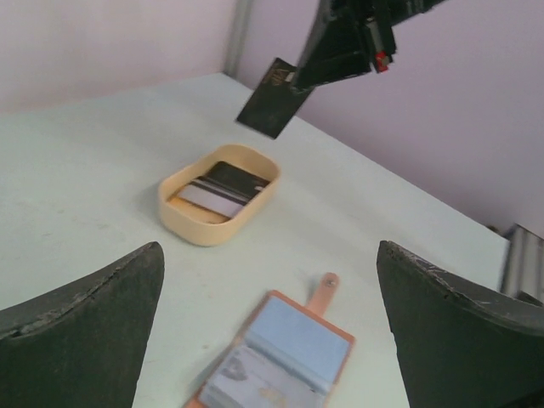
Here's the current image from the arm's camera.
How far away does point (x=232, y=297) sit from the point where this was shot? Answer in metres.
Around 0.399 m
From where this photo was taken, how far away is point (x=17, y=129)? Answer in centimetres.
Around 50.9 cm
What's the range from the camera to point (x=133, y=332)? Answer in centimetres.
Around 11.6 cm
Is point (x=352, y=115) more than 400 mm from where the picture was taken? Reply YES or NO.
YES
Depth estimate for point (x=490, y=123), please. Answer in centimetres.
Around 65.3 cm
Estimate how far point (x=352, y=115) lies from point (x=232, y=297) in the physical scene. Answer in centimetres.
Around 53.2 cm
